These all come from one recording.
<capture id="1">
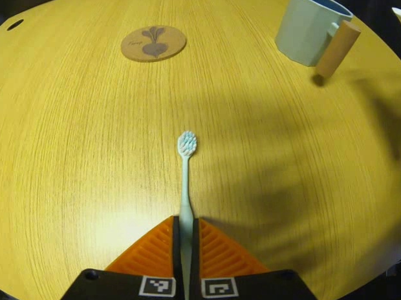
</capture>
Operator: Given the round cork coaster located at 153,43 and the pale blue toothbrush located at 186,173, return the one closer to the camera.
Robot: The pale blue toothbrush is closer.
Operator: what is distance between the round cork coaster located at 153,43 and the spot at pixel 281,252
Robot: The distance is about 29.6cm.
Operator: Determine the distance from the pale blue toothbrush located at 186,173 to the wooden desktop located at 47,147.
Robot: Straight line: 14.1cm.
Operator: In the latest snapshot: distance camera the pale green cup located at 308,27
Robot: Roughly 17.6cm.
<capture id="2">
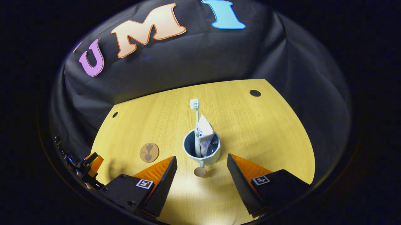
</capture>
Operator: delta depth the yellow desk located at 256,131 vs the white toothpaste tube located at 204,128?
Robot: Approximately 11.7cm.
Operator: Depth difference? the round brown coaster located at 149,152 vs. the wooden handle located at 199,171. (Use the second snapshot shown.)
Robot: The round brown coaster located at 149,152 sits 13.1cm further back.
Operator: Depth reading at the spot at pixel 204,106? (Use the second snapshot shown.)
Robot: Somewhere near 39.7cm.
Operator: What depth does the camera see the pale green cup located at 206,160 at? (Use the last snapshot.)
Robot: Depth: 17.9cm.
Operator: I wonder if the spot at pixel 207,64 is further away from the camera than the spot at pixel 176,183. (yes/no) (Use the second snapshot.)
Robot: yes
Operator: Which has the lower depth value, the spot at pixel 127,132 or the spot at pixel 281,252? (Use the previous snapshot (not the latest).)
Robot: The spot at pixel 281,252 is closest.
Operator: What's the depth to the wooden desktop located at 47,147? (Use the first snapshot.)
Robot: The wooden desktop located at 47,147 sits about 16.5cm away.
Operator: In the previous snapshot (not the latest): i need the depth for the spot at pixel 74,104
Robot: Its depth is about 18.8cm.
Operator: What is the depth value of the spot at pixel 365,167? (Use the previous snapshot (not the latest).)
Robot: Maybe 18.1cm.
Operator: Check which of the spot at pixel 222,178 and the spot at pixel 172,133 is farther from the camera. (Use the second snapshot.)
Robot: The spot at pixel 172,133, by depth.
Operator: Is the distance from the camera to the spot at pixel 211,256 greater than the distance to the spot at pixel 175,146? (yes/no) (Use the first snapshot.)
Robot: no
